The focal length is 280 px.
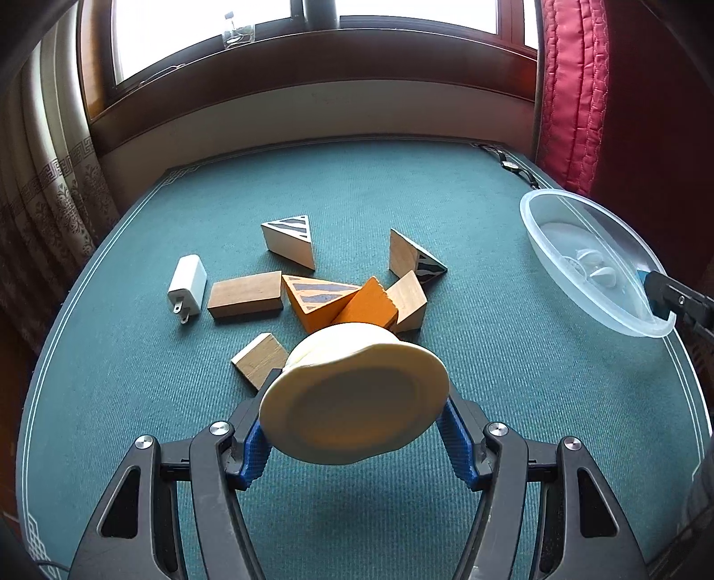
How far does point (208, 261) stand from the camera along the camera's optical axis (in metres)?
0.245

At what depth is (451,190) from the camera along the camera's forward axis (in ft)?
1.055

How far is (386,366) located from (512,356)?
0.135m

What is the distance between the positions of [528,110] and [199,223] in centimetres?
70.0

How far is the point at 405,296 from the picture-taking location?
0.593 ft

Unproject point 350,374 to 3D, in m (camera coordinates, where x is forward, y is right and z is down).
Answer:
(0.077, -0.002, 0.021)

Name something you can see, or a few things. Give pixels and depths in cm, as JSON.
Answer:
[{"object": "wooden blocks", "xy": [358, 300], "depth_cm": 16.4}, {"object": "cream disc", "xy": [354, 401], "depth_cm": 8.3}]

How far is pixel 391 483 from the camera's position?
122 millimetres

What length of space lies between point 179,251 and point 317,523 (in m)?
0.293

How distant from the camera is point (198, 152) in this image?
463 mm

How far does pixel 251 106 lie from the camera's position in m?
0.414

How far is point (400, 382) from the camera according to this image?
0.083m

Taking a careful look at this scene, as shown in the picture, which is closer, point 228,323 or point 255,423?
point 255,423

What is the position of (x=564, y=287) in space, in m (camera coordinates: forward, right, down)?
(0.192, 0.181, -0.013)

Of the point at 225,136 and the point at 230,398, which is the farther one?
the point at 225,136

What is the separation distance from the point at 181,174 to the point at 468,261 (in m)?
0.547

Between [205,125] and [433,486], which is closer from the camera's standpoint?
[433,486]

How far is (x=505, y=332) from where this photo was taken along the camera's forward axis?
0.181 metres
